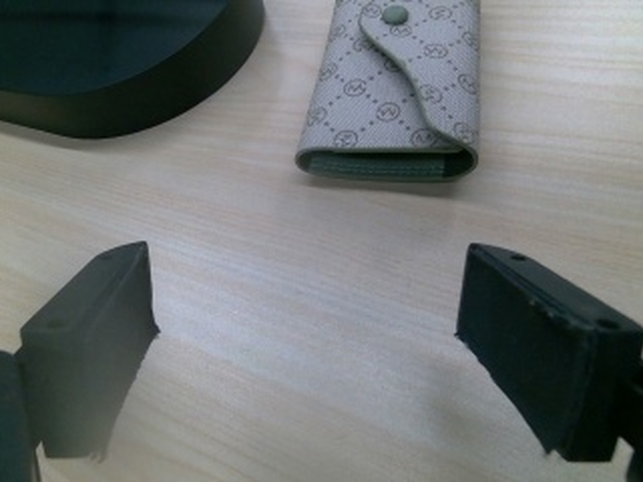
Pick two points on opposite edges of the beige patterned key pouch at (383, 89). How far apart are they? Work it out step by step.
True span ~ 5.9 cm
Endpoints: (317, 88), (478, 91)
Span in the image = sqrt((478 - 317)**2 + (91 - 88)**2) = 161 px
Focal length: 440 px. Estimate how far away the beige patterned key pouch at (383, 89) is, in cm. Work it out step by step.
Distance from the camera = focal length * true span / span in the image = 440 * 5.9 / 161 = 16.1 cm
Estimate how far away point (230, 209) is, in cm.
17.9
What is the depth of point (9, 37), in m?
0.296
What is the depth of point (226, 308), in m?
0.157
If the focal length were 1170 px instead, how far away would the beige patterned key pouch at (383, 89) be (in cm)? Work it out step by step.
Distance from the camera = focal length * true span / span in the image = 1170 * 5.9 / 161 = 42.9 cm
